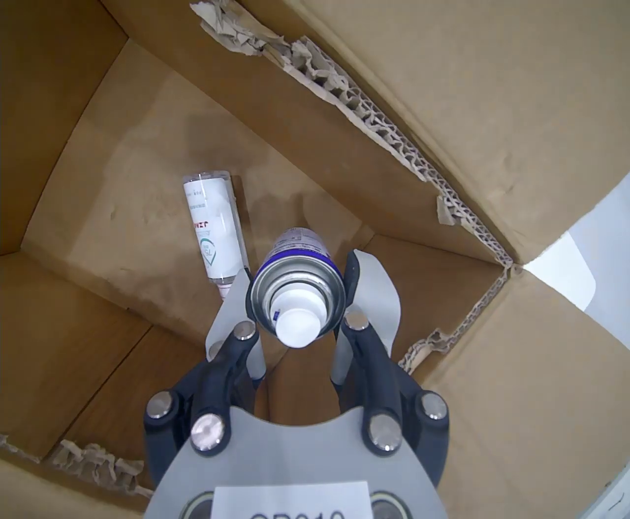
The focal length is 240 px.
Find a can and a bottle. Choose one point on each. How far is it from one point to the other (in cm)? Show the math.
Can: at (298, 294), depth ≈ 8.7 cm
Bottle: at (208, 191), depth ≈ 19.3 cm
Gap in the image plane ≈ 10.2 cm
Depth gap = 19.3 - 8.7 = 10.6 cm
Straight-line distance = √(gap in the image plane² + depth gap²) = √(10.2² + 10.6²) = 14.7 cm
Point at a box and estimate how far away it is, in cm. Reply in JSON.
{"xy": [440, 139], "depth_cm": 9.2}
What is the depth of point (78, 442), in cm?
12.9
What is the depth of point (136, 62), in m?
0.19
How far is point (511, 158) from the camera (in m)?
0.10
